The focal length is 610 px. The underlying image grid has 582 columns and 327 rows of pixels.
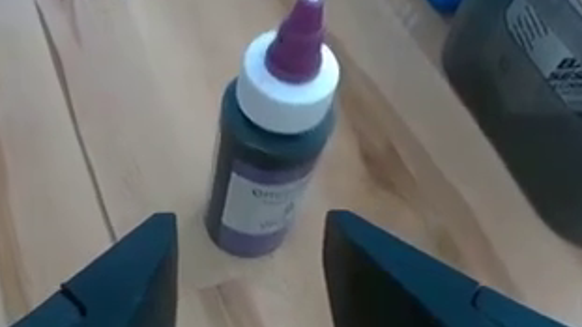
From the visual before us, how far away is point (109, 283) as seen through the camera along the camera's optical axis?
0.075 m

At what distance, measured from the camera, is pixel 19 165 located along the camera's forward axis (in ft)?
0.788

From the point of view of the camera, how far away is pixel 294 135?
0.178 meters

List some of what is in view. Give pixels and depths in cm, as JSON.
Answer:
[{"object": "slim dark bottle", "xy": [270, 144], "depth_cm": 17.7}]

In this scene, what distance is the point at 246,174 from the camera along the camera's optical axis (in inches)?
7.52

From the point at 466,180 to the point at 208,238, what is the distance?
0.118m

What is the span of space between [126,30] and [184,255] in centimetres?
12.1

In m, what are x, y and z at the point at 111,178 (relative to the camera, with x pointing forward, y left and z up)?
(0.246, 0.075, -0.006)

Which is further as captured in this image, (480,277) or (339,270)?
(480,277)

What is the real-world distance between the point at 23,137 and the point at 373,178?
15.2cm

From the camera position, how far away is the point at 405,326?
78 mm

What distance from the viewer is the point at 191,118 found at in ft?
0.884

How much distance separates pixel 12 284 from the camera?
0.215 metres

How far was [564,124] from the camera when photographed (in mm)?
247

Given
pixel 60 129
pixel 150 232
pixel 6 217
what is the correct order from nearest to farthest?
pixel 150 232, pixel 6 217, pixel 60 129

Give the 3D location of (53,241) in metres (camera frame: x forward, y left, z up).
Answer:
(0.227, 0.092, -0.031)

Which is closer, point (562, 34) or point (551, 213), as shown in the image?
point (562, 34)

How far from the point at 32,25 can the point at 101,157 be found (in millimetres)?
85
